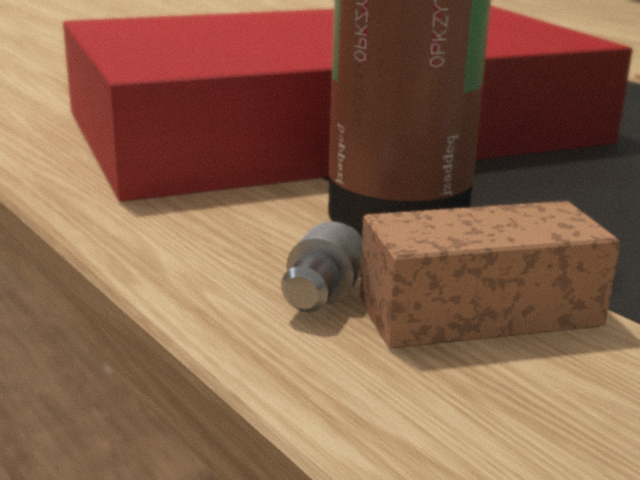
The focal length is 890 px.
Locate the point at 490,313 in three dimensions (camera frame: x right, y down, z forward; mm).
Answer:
(45, 19, 233)

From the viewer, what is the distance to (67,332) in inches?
76.14

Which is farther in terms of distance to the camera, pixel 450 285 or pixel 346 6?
pixel 346 6

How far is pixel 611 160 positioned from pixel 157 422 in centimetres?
138.6

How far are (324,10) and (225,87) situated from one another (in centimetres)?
14.7

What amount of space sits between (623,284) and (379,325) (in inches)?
3.26

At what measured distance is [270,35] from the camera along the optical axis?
1.260 feet

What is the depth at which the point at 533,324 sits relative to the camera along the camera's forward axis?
0.779 ft

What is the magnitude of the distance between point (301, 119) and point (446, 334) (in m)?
0.130

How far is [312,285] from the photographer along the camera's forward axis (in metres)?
0.235

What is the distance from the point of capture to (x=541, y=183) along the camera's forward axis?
349 millimetres

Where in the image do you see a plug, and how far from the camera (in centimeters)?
[322,266], 23.9 centimeters

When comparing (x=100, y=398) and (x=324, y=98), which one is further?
(x=100, y=398)

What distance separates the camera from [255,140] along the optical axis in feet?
1.082

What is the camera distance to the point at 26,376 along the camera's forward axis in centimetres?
177.2

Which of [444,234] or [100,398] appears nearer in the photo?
[444,234]

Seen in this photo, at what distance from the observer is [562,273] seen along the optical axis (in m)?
0.233

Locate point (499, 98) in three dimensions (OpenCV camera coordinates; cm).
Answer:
(7.4, -5.8, 36.4)
